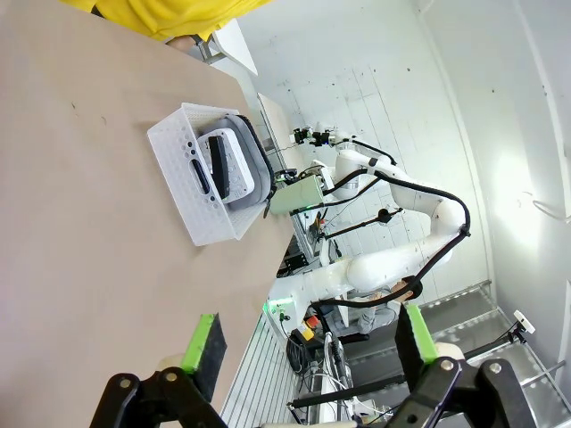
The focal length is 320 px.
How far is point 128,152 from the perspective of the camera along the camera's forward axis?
389 millimetres

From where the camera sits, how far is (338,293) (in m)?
1.027

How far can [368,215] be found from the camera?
11.545ft

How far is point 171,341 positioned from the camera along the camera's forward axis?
13.97 inches

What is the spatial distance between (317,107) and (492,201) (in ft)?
7.267

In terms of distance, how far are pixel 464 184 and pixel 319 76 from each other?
6.699 feet

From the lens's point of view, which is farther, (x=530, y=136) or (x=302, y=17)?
(x=302, y=17)

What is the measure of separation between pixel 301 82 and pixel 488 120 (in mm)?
2001

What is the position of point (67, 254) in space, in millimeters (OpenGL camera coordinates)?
(-201, -33, -250)

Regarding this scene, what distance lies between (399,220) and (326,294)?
2.858m

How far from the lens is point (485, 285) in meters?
3.707

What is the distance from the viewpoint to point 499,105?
86.40 inches

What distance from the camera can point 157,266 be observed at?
38.2 centimetres

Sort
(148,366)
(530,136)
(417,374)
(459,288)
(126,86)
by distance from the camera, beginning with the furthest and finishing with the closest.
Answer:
(459,288), (530,136), (126,86), (148,366), (417,374)

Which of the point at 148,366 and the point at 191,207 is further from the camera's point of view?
the point at 191,207

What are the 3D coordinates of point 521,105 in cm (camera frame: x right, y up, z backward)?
(177.1, 85.1, -186.9)

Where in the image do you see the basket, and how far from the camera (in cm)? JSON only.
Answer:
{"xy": [183, 179], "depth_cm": 44.7}

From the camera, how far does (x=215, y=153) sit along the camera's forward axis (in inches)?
21.70
